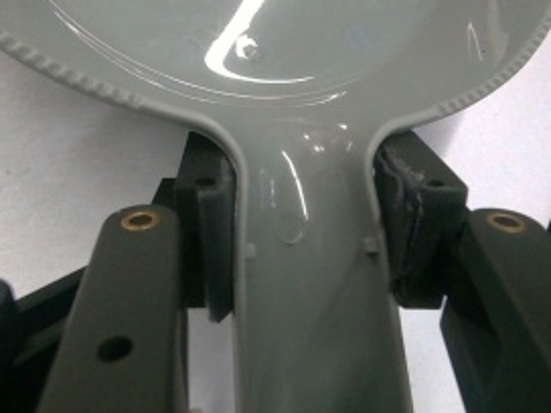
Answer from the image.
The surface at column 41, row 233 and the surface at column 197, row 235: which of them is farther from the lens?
It's the surface at column 41, row 233.

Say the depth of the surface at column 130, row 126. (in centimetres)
The surface at column 130, row 126 sits about 13.1 centimeters away.

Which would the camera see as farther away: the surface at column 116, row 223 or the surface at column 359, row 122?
The surface at column 359, row 122 is further away.

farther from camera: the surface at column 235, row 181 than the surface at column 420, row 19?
nope

